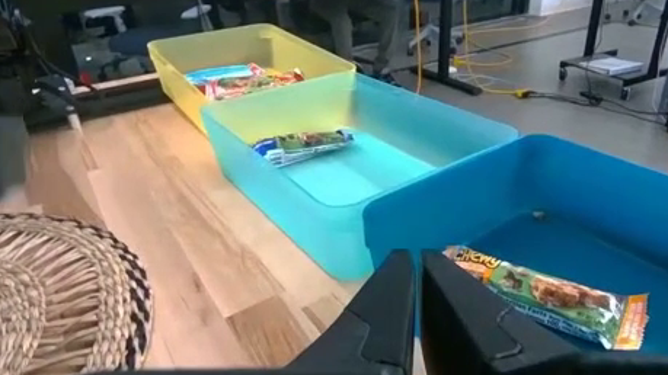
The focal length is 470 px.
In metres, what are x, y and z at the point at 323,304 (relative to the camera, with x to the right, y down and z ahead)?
(-0.006, 0.076, 0.310)

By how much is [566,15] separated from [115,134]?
5.70 m

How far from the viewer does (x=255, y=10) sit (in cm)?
221.6

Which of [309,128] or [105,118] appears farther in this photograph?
[105,118]

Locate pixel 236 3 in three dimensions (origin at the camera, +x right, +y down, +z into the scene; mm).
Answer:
(-463, -881, 2289)

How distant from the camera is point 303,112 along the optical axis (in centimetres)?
54.0

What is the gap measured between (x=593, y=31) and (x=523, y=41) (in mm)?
1039

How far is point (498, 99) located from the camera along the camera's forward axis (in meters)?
2.98

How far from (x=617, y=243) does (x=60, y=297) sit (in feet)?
1.31

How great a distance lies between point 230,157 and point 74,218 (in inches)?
5.50

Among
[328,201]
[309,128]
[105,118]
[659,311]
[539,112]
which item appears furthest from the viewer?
[539,112]

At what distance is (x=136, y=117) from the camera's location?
2.083ft

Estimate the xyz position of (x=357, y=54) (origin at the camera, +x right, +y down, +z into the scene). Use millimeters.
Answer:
(165, -919, 3259)

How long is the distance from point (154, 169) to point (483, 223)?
1.090 feet

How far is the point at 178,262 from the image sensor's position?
36.0 centimetres

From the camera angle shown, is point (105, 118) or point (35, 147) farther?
point (105, 118)

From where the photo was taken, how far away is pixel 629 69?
2.95m

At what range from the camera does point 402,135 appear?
50.8 cm

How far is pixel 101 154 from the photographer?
0.53 metres

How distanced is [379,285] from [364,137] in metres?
0.47

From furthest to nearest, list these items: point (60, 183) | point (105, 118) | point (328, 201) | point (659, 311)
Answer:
point (105, 118), point (60, 183), point (328, 201), point (659, 311)

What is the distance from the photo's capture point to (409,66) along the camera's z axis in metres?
3.46

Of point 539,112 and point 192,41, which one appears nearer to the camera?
point 192,41
